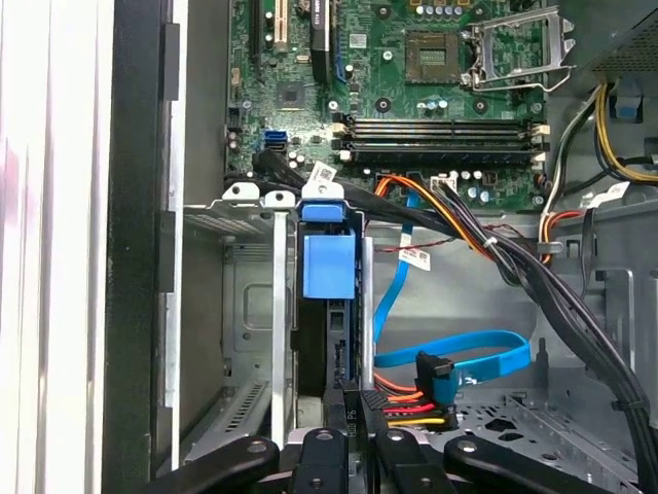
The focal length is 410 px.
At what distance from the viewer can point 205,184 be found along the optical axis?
250mm

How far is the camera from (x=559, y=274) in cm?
27.2

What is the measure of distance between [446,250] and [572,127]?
0.131 m

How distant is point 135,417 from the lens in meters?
0.151

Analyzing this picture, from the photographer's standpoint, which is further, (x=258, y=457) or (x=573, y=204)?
(x=573, y=204)

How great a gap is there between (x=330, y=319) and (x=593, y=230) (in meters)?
0.185

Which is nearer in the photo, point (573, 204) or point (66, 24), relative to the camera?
point (573, 204)

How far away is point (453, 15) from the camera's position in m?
0.315

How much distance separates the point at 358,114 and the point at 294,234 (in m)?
0.173

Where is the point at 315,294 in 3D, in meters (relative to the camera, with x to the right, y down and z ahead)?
(-0.005, 0.017, 0.168)

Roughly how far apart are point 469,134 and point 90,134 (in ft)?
0.995

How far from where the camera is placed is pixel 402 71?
0.315 metres

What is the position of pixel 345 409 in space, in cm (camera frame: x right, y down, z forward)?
(0.7, 5.8, 15.1)

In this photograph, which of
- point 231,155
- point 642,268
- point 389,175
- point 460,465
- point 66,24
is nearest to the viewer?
point 460,465

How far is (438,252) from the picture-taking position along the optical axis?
328 mm

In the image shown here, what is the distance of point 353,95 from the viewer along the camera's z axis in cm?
31.5

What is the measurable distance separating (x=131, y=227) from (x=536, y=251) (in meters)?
0.277

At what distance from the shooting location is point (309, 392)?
0.566 ft

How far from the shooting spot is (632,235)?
0.221 metres

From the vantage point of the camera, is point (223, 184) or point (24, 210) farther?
point (24, 210)

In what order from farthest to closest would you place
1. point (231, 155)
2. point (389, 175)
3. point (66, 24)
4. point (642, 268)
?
1. point (66, 24)
2. point (231, 155)
3. point (389, 175)
4. point (642, 268)

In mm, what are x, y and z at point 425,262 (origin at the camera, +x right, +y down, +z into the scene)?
(64, 6, 268)

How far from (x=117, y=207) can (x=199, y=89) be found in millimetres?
118
